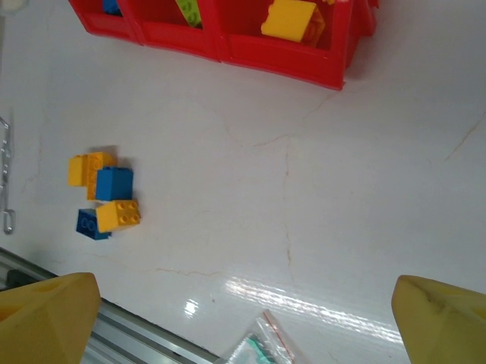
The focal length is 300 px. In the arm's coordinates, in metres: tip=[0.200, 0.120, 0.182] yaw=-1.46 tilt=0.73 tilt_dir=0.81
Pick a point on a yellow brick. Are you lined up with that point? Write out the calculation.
Yellow brick: pixel (289, 19)
Going straight down, the gripper lands at: (350, 236)
Gap right in the image ≈ -0.038 m
Gap up in the image ≈ 0.178 m
Image right, in the arm's axes = (cos(yaw), sin(yaw)) = (cos(-1.46), sin(-1.46)) = (0.111, -0.994)
Image up, in the arm's axes = (-sin(yaw), cos(yaw)) = (0.994, 0.111)
Move = gap right × image right + gap up × image up = -0.038 × (0.111, -0.994) + 0.178 × (0.994, 0.111) = (0.173, 0.058) m
Target = tip + move = (0.200, 0.120) + (0.173, 0.058) = (0.373, 0.178) m
Distance to move = √(0.173² + 0.058²) = 0.182 m
Lined up (within 0.02 m)? 0.182 ≥ 0.02, so no
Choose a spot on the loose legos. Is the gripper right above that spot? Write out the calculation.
Loose legos: pixel (102, 196)
Going straight down, the gripper lands at: (350, 236)
Gap right in the image ≈ -0.283 m
Gap up in the image ≈ 0.034 m
Image right, in the arm's axes = (cos(yaw), sin(yaw)) = (cos(-1.46), sin(-1.46)) = (0.111, -0.994)
Image up, in the arm's axes = (-sin(yaw), cos(yaw)) = (0.994, 0.111)
Move = gap right × image right + gap up × image up = -0.283 × (0.111, -0.994) + 0.034 × (0.994, 0.111) = (0.002, 0.285) m
Target = tip + move = (0.200, 0.120) + (0.002, 0.285) = (0.202, 0.405) m
Distance to move = √(0.002² + 0.285²) = 0.285 m
Lined up (within 0.02 m)? 0.285 ≥ 0.02, so no
